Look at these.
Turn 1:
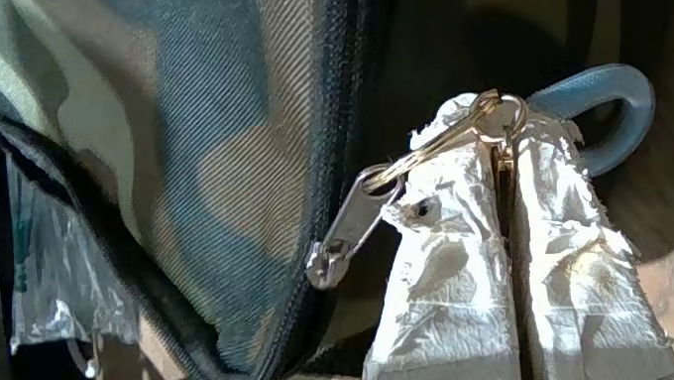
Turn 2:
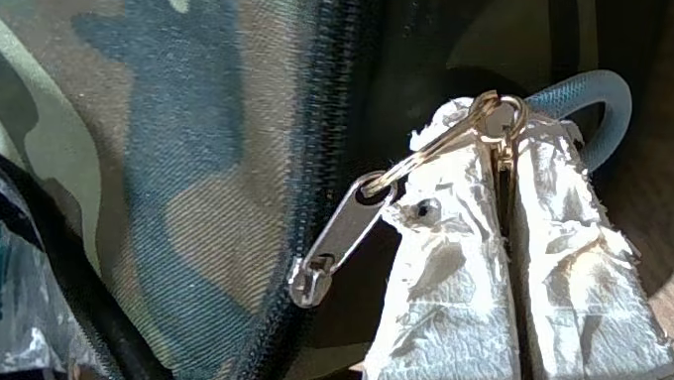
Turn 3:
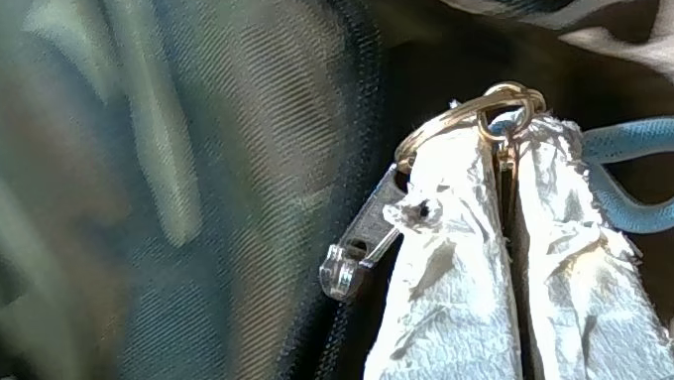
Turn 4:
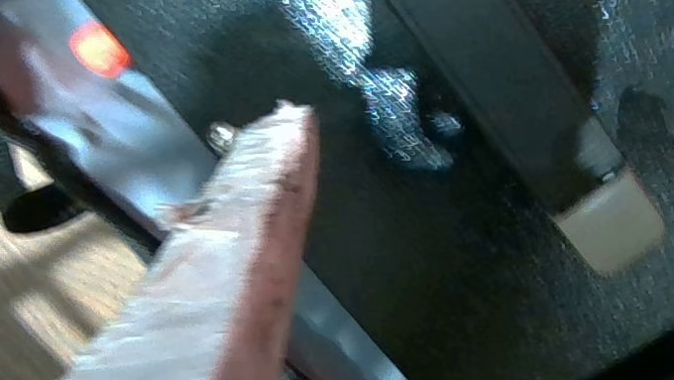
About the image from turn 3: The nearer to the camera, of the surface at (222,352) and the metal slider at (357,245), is the metal slider at (357,245).
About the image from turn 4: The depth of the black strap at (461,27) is 14.4 centimetres.
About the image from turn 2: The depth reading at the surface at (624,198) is 24.9 centimetres.
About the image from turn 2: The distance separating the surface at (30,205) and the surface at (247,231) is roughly 15.2 centimetres.
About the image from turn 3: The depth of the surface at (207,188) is 17.8 centimetres.
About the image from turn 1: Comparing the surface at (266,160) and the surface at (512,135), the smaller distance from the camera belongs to the surface at (512,135).
